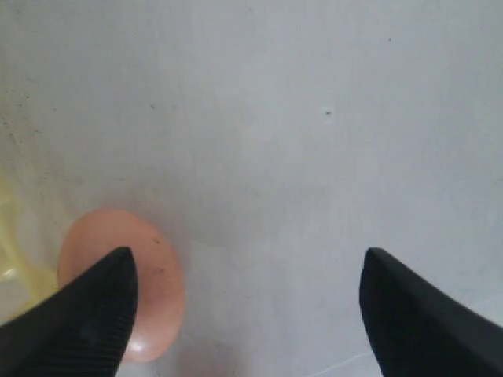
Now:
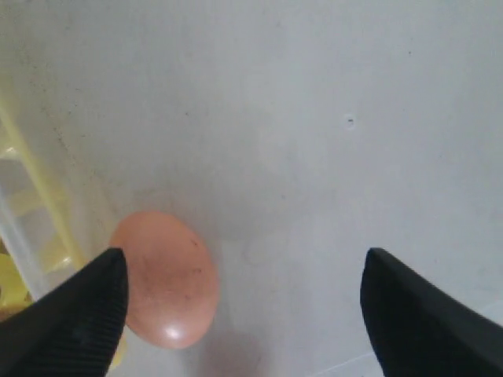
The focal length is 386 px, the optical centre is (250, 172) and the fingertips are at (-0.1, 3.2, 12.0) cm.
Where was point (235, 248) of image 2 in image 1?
[210, 252]
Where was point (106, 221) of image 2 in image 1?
[61, 222]
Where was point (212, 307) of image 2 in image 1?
[178, 313]
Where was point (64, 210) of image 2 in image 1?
[12, 212]
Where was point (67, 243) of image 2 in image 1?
[10, 251]
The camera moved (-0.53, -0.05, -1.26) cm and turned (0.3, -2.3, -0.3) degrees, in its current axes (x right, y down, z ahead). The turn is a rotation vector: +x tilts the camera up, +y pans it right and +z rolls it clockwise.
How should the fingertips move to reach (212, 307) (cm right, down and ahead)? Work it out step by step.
In image 1: (178, 313)
Lens distortion: small
Corrected for the turn = (178, 313) rotated by (-0.3, 2.3, 0.3) degrees = (193, 314)
Parallax in x = 193 - 212 = -19 px
Pixels from centre = 193 - 250 = -57 px
Depth = (focal length · move right - pixels from centre · move ahead) / parallax = (386 · (-0.53) - (-57) · (-1.26)) / (-19) = (-204.58 - 71.82) / (-19) = -276.4 / (-19) = 14.5 cm
Right of the camera = (x - centre x) · depth / focal length = (212 - 250) · 14.5 / 386 = -1.4 cm
Down from the camera = (y - centre y) · depth / focal length = (307 - 172) · 14.5 / 386 = 5.1 cm
Offset = (right, down, depth) - fingertips = (-1.4, 5.1, 14.5) - (-0.1, 3.2, 12.0) = (-1.3, 1.9, 2.5) cm
Between the fingers? no
